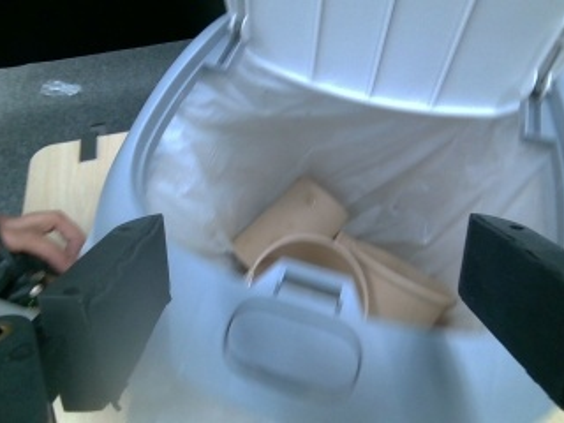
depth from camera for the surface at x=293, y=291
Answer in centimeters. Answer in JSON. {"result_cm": 12.7}
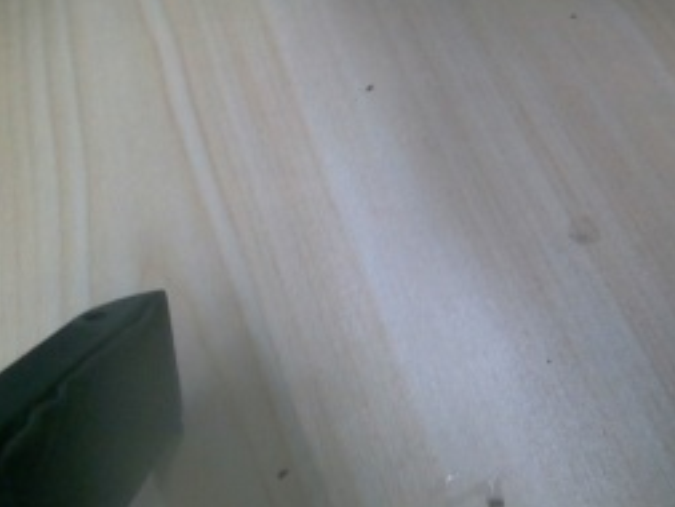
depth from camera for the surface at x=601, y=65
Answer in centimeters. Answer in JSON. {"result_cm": 12.6}
